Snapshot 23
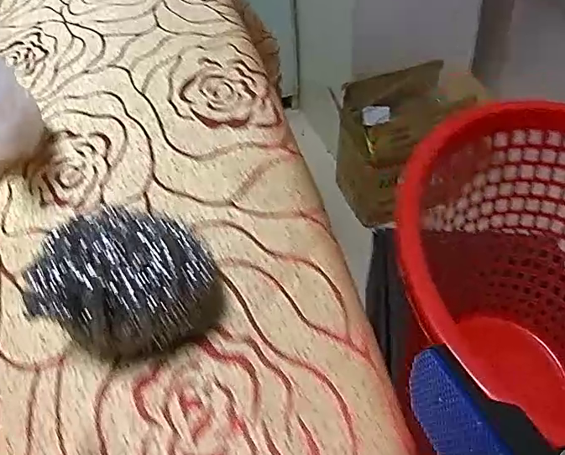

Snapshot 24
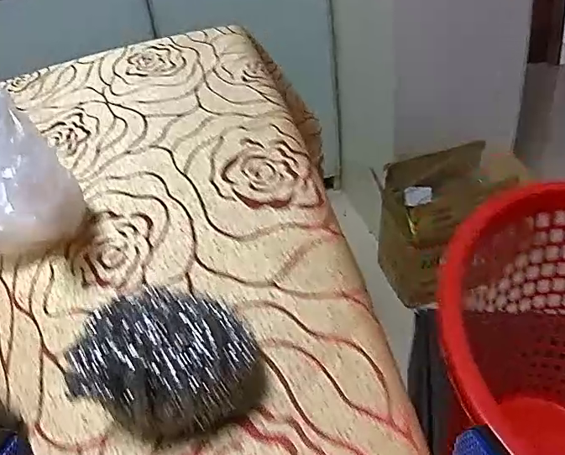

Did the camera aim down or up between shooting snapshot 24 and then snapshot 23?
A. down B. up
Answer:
A. down
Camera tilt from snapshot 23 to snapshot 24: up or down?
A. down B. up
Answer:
B. up
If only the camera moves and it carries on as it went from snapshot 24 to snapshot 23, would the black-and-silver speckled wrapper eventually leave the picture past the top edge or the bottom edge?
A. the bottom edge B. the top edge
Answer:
B. the top edge
